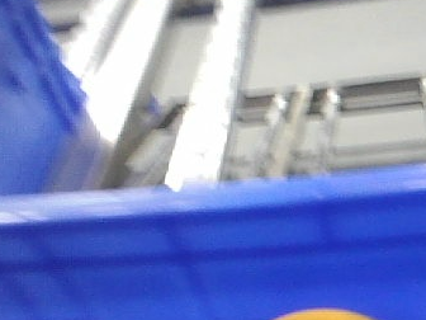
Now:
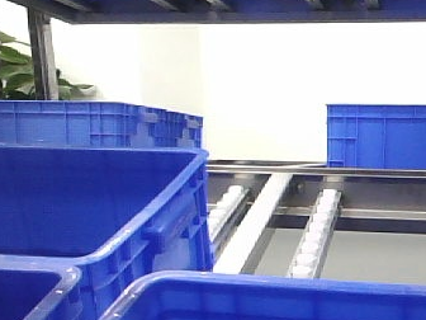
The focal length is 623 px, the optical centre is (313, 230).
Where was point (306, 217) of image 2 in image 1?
[216, 4]
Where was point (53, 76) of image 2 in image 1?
out of view
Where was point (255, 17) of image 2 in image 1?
out of view
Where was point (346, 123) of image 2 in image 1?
out of view
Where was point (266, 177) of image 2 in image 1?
out of view
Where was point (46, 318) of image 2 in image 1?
out of view
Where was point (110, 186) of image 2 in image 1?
out of view
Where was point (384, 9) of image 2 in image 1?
out of view
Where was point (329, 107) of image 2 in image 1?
out of view
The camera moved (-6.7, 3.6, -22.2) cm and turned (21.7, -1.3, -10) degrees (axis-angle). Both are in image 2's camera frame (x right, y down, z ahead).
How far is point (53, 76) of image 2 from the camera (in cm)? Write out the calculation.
Same point in image 1: out of view, so can't triangulate
Estimated depth ~ 223.6 cm
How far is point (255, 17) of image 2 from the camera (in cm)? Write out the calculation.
Same point in image 1: out of view, so can't triangulate
Estimated depth ~ 213.2 cm
